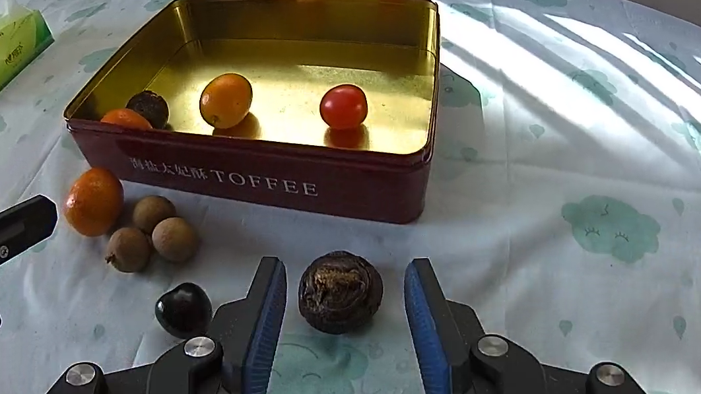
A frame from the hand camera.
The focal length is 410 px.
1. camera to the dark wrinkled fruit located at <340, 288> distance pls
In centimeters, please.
16.7 cm
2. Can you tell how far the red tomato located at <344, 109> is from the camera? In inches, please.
9.9 in
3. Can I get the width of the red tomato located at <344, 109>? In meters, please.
0.029 m
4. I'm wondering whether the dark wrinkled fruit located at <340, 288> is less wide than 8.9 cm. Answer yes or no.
yes
